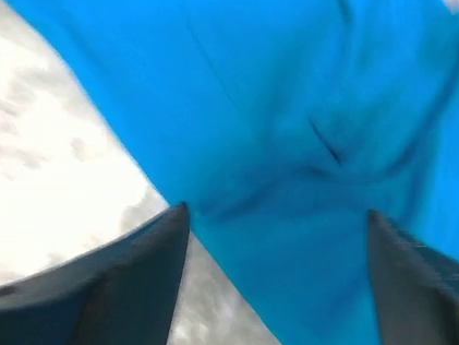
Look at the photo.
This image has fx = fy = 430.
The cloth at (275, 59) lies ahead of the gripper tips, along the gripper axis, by 12.7cm.
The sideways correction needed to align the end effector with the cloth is 0.7cm to the left.
